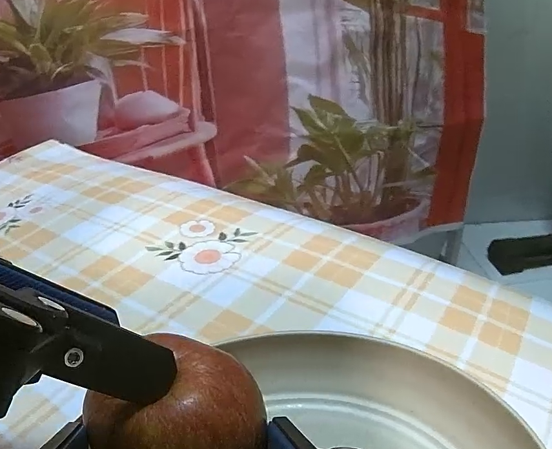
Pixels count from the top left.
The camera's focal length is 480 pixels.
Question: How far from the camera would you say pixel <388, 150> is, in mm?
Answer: 792

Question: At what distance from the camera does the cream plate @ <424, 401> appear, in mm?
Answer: 182

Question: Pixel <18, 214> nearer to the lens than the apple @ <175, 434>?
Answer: nope

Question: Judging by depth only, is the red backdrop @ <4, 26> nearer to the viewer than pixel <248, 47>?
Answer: yep

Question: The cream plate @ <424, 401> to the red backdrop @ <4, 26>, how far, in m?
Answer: 0.599

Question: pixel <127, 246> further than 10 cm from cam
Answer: yep

